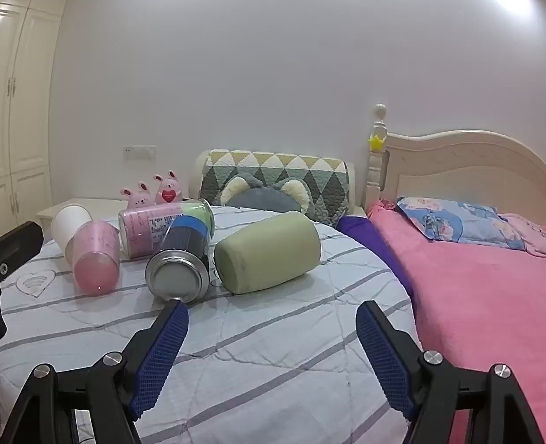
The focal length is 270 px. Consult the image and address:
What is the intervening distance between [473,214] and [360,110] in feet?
2.460

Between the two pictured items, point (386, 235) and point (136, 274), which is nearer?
point (136, 274)

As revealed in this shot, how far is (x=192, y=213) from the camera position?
369 millimetres

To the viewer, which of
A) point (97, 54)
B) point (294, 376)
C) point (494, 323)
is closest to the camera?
point (294, 376)

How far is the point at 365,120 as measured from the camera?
121.0cm

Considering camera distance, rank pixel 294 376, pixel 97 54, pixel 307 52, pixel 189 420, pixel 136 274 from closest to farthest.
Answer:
1. pixel 189 420
2. pixel 294 376
3. pixel 136 274
4. pixel 307 52
5. pixel 97 54

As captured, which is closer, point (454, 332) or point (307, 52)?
point (454, 332)

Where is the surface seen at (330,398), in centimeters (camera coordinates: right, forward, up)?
(4.0, 15.4, -12.0)

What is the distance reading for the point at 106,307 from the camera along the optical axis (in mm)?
226

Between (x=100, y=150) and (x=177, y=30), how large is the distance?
0.873 metres

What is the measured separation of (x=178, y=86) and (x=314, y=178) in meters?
0.882

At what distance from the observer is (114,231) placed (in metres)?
0.290

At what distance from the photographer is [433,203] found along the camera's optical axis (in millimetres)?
1115

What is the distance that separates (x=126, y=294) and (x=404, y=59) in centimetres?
147.6

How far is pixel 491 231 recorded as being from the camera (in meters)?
0.922

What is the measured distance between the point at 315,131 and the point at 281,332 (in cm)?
118.9

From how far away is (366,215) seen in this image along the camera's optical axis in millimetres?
1186

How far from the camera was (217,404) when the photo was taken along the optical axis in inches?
5.71

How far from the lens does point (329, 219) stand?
1.122m

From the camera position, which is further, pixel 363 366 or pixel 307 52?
pixel 307 52

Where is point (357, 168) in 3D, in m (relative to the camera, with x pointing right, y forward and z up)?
(0.418, 1.285, 0.268)

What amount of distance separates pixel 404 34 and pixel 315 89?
60.0 cm

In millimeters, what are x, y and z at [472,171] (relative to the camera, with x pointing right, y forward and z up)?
(1091, 1172, 287)
